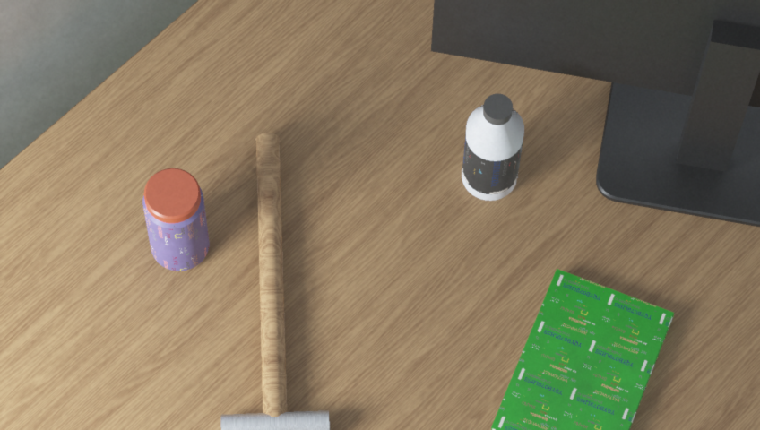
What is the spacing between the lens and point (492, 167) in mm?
2499

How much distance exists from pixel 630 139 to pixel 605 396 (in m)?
0.30

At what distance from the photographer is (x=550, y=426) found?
2.45m

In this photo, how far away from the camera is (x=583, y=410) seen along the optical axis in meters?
2.46

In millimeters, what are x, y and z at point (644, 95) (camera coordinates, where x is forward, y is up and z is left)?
(2618, 131, -290)

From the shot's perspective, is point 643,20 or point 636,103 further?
point 636,103

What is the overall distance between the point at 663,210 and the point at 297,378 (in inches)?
17.18

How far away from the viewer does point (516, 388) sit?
2.47 meters

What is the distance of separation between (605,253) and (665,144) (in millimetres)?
144

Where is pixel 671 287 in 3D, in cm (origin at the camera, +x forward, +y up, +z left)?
(253.3, -7.6, -30.9)

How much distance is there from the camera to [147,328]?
98.65 inches

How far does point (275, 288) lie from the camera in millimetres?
2500

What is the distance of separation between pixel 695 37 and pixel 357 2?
1.473 feet

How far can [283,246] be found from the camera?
2.55 metres

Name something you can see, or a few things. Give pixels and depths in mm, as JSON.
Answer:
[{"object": "hammer", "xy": [272, 306], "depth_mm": 2490}, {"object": "jar", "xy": [176, 219], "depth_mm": 2417}]

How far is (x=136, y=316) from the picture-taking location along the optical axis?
251.1cm
